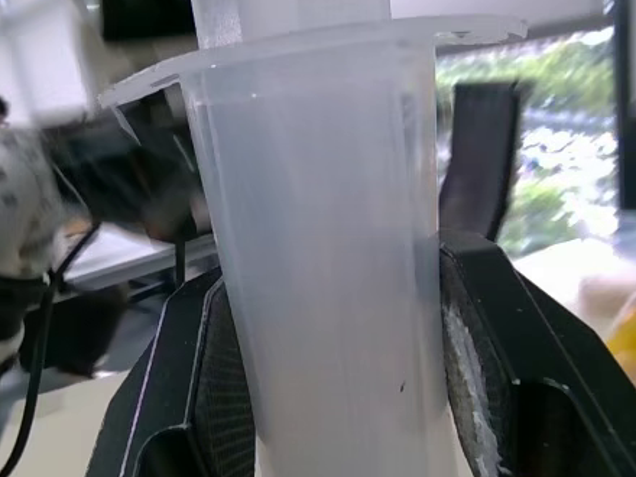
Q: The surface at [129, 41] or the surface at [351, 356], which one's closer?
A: surface at [351, 356]
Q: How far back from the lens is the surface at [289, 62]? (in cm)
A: 7.2
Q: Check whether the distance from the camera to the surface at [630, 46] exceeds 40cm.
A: yes
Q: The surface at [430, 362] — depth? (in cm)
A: 8.7
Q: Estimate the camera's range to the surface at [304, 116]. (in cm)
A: 7.3
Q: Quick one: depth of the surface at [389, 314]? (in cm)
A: 8.3
